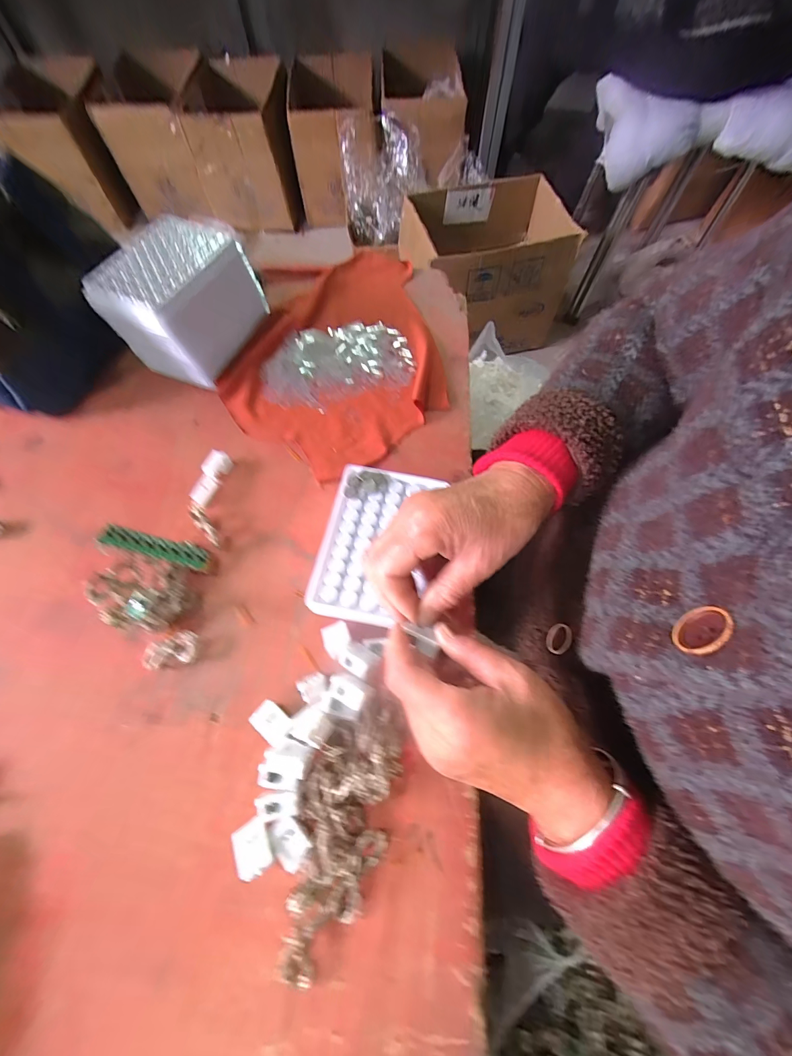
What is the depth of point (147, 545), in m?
0.312
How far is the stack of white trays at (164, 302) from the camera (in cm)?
40.1
